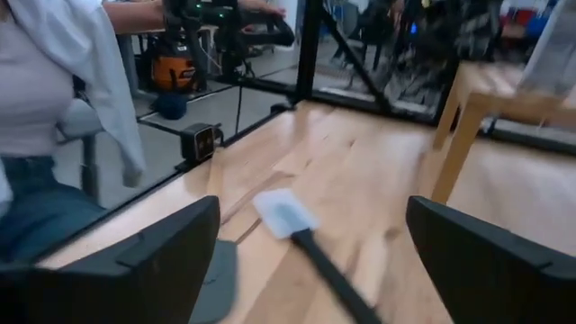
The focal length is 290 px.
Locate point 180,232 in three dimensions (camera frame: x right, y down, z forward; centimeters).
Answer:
(-2.8, 1.8, 7.5)

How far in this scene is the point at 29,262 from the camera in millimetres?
253

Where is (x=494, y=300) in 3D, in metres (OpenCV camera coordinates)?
(0.048, 0.032, 0.068)

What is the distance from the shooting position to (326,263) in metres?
0.279

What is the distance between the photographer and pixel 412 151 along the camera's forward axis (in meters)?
0.551

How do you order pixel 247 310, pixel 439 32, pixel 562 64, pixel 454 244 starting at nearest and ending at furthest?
pixel 454 244 → pixel 247 310 → pixel 562 64 → pixel 439 32

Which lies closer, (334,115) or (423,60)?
(423,60)

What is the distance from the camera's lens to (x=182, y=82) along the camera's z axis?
9.703ft

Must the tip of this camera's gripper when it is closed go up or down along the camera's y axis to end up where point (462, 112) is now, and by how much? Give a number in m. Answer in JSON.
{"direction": "up", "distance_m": 0.070}

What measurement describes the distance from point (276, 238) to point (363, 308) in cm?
11.0

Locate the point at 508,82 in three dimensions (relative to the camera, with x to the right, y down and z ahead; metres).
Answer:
(0.262, -0.095, 0.345)

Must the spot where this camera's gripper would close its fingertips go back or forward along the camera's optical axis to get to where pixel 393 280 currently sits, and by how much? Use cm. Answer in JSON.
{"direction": "forward", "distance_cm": 16.8}

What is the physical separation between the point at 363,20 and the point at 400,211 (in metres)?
2.415

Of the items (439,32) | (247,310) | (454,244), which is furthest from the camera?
(439,32)

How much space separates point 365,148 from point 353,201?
18.1 cm

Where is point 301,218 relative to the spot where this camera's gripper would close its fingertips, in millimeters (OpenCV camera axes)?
(5, 46, 227)

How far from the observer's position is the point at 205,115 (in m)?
2.782

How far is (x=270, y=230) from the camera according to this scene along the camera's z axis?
0.319 metres

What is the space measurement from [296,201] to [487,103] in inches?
9.08

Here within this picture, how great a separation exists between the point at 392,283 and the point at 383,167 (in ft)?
0.796

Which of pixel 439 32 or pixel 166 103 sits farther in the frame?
pixel 166 103

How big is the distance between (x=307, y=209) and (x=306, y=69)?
506 millimetres

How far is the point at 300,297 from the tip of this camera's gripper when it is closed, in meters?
0.172

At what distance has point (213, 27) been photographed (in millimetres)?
815

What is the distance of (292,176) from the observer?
43.1 cm

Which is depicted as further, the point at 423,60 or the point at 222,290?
the point at 423,60

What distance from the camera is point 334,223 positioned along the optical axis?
0.344 metres
